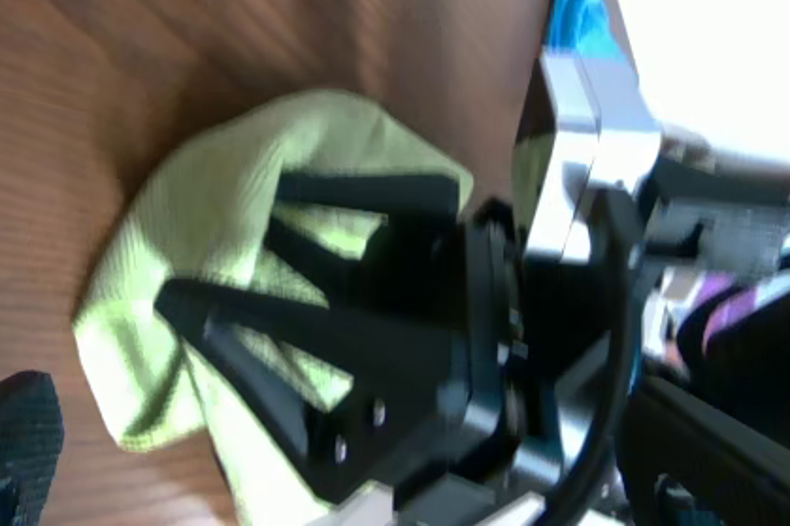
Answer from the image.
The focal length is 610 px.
left/right shift for the green cloth at <191, 230> (centimeters): 4.5 left
forward gap from the gripper tips along the approach axis to the green cloth at <191, 230> (centimeters): 10.2
